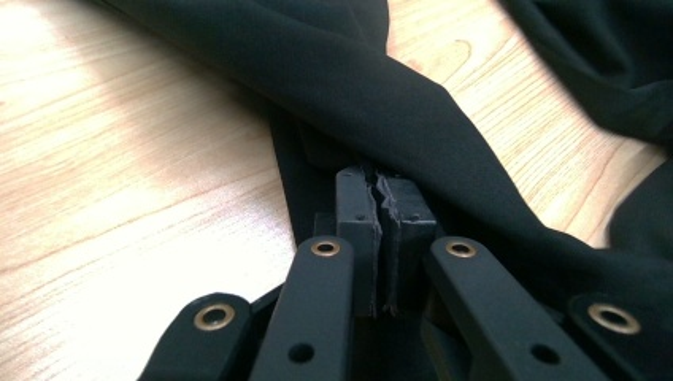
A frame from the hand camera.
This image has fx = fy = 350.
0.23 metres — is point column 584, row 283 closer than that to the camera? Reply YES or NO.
YES

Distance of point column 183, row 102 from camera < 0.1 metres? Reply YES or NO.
NO

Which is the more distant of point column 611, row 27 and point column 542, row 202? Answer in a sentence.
That would be point column 611, row 27.

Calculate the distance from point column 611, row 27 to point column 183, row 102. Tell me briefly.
Looks like 0.25 metres.

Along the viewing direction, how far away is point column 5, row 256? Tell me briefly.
0.11 metres, roughly.

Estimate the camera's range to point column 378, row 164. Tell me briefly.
Somewhere near 0.11 metres.

